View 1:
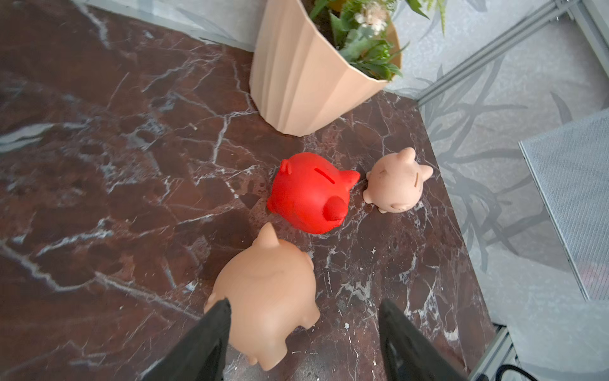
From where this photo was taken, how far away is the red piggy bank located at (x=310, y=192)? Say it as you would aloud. twenty-seven centimetres
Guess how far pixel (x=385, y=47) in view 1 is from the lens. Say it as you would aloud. twenty-eight centimetres
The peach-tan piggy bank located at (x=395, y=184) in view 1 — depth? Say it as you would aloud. forty centimetres
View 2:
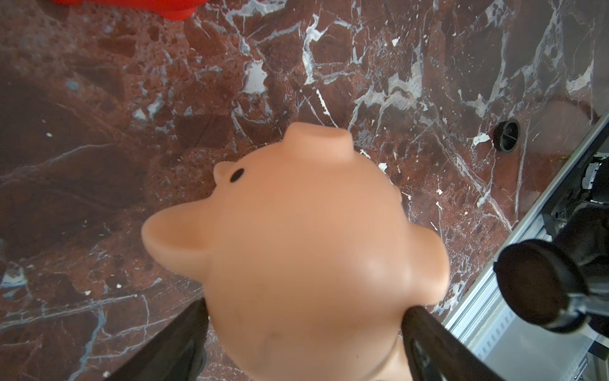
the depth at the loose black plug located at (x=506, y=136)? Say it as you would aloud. twenty-four centimetres
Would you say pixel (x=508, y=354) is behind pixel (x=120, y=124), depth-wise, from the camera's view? yes
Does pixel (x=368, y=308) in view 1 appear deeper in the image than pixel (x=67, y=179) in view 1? yes
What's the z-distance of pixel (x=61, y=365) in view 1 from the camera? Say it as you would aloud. nineteen centimetres
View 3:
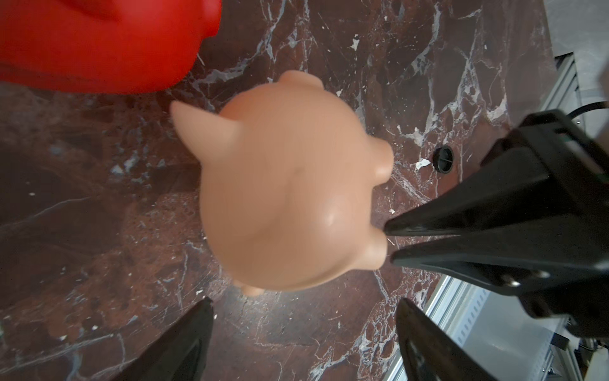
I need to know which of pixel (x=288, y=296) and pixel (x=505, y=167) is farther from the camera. pixel (x=288, y=296)
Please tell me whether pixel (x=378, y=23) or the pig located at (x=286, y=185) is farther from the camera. pixel (x=378, y=23)
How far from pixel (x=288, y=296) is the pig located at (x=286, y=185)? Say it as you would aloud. fifteen centimetres
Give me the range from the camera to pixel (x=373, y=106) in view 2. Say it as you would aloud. eighteen centimetres
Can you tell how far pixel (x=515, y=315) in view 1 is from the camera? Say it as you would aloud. sixty-two centimetres
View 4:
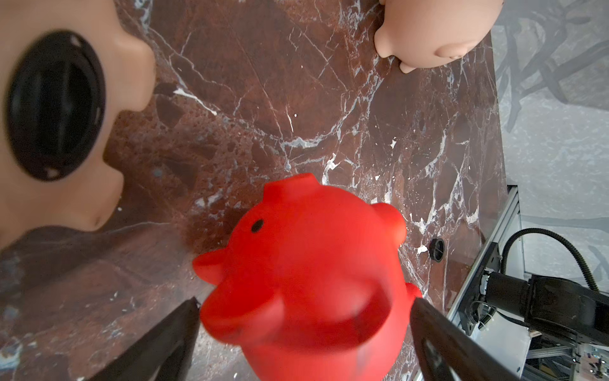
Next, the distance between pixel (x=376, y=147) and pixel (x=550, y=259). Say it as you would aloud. seventy-seven centimetres
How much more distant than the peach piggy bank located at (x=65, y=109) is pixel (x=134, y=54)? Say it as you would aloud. two centimetres
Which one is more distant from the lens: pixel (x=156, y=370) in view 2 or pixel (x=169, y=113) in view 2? pixel (x=169, y=113) in view 2
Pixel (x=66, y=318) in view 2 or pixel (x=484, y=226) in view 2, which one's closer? pixel (x=66, y=318) in view 2
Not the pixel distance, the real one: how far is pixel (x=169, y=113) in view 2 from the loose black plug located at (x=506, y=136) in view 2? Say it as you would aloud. thirty-three centimetres
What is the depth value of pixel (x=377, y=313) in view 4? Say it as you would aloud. nine centimetres
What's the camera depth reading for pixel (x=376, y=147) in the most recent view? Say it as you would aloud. twenty-five centimetres
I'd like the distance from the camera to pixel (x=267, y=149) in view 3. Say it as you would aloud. nine centimetres
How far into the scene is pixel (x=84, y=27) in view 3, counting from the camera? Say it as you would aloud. seven centimetres
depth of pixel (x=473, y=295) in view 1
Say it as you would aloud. fifty-nine centimetres
